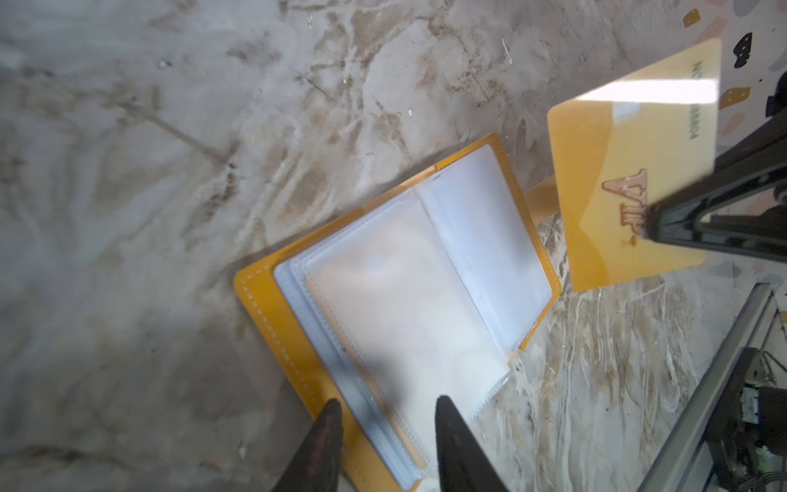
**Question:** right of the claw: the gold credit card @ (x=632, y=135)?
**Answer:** yep

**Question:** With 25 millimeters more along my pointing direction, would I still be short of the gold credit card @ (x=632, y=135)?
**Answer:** yep

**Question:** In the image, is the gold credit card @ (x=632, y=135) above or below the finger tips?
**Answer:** above

